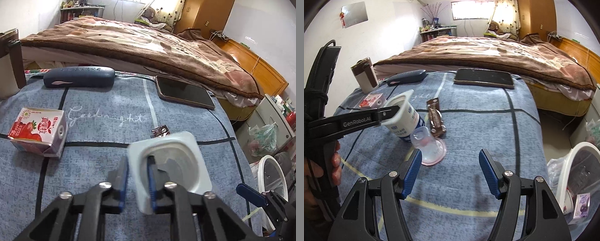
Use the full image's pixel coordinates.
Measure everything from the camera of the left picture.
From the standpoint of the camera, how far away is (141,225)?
10.7cm

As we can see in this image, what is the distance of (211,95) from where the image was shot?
35.6 centimetres

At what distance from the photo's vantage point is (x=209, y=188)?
0.332 feet

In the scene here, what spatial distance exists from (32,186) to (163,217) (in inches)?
6.14

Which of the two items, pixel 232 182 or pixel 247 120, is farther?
pixel 247 120

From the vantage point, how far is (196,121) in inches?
9.60

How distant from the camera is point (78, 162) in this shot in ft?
0.436

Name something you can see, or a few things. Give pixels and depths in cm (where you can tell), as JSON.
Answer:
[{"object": "white yogurt cup", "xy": [173, 160], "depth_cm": 12.0}, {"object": "strawberry milk carton", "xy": [38, 130], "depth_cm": 10.8}, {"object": "phone", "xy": [186, 93], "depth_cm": 29.5}, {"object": "dark glasses case", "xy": [79, 77]}, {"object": "brown-and-white travel mug", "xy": [2, 64]}]

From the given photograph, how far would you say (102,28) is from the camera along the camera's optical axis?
846 millimetres

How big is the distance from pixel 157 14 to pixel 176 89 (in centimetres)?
249.9

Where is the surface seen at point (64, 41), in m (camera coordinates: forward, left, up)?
(0.393, 0.337, 0.338)

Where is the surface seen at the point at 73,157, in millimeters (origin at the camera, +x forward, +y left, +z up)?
(135, 89, -44)

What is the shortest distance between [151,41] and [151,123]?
850mm

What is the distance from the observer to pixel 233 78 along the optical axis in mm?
866

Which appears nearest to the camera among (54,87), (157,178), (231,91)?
(157,178)

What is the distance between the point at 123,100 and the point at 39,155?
15.8cm

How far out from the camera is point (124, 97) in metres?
0.231

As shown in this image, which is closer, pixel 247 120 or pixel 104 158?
pixel 104 158
